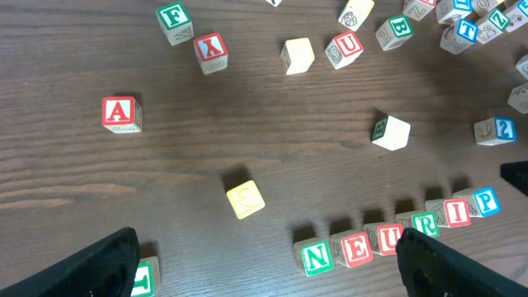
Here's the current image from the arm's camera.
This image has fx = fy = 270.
**Say the depth of the pale cube @ (393,129). Tell me briefly.**
Roughly 31.4 centimetres.

**Any idea how far the yellow-faced cube @ (246,200) is from the pale cube @ (393,129)? Tell me briefly.**
~19.1 centimetres

**What's the grasp width for the pale cube @ (393,129)? Tell me briefly.**
About 3.9 centimetres across.

**The yellow-faced cube @ (246,200) is how far from the camera? Tell me briefly.**
Approximately 27.0 centimetres.

**To grasp the yellow-faced cube @ (246,200), what opening width is needed? Tell me briefly.**
Looks like 3.0 centimetres.

